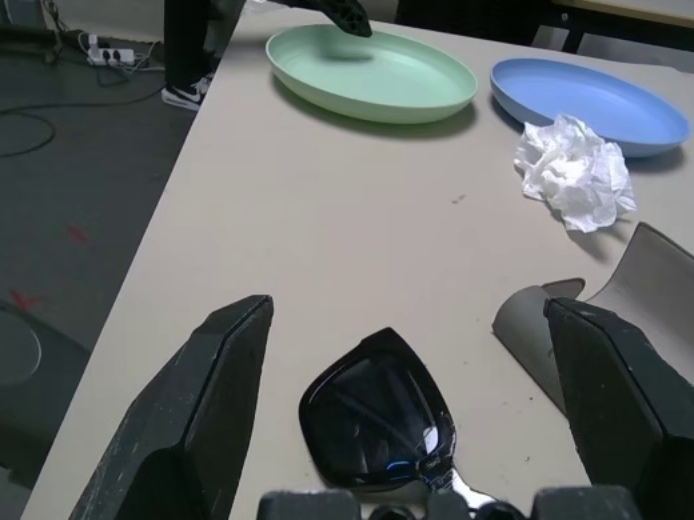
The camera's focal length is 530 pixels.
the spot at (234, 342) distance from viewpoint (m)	0.099
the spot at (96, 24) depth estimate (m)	2.142
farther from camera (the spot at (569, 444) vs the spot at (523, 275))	spot at (523, 275)
